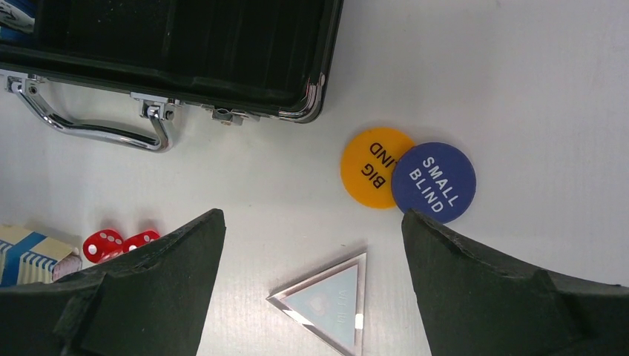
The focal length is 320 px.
[request] Quick one: is the blue button at (433, 182) leftward of the tool tip?
(A) No (B) Yes
[reply] (A) No
[request] The red die at (103, 242) sideways from the fingers: how far?
(A) 14.5 cm to the right (B) 14.5 cm to the left
[reply] (B) 14.5 cm to the left
[request] Looking down the gripper's axis, how far ahead of the tips is the red die at (103, 242) in cm?
[reply] 2.2 cm.
[request] gripper pushed 7 cm where it points... still short of the blue button at (433, 182)?
(A) Yes (B) No
[reply] (B) No
[request] Tell me the distance from the viewpoint to the yellow button at (374, 152).
(A) 19.1 cm (B) 9.1 cm
[reply] (A) 19.1 cm
[request] how far is the hand from the silver handle at (158, 111) at the finger tips
(A) 19.3 cm (B) 11.5 cm (C) 32.4 cm
[reply] (B) 11.5 cm
